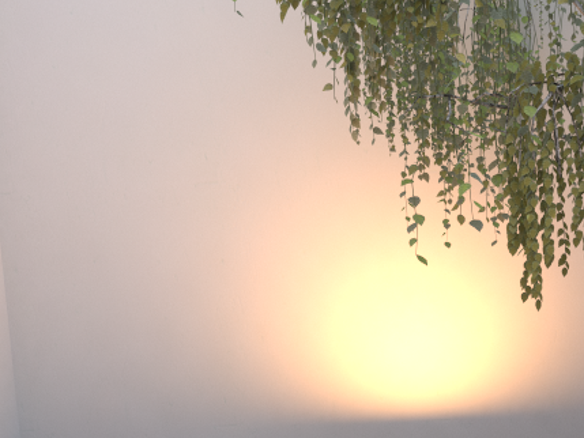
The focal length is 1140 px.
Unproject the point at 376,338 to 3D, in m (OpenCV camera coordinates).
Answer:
(0.30, 0.42, 4.09)

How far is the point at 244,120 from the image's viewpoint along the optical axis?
4221 mm

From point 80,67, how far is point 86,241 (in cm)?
62

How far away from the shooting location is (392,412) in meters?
4.08

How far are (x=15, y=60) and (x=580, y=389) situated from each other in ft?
7.68

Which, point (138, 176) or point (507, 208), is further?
point (138, 176)

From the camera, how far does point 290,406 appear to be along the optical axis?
4.23m

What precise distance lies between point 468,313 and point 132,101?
4.65 ft

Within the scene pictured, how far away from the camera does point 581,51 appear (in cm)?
376

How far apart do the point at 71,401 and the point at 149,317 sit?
1.47ft

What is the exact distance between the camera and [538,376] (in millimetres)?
3878

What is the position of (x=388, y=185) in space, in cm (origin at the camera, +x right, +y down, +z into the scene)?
(33, -12, 404)

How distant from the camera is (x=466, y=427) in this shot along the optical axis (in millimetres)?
3986

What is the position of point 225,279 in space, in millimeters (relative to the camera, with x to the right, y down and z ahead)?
(-221, 219, 4286)

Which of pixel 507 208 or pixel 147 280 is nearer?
pixel 507 208

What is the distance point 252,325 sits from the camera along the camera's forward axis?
14.0 ft

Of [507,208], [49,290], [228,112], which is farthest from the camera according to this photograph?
[49,290]

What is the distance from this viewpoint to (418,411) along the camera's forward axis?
4048 mm

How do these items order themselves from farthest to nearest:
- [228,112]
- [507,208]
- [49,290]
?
[49,290] > [228,112] > [507,208]

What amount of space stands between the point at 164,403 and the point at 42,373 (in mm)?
479

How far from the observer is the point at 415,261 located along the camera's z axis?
4.02 metres

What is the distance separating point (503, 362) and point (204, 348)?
109 centimetres

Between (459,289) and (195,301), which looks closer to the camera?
(459,289)
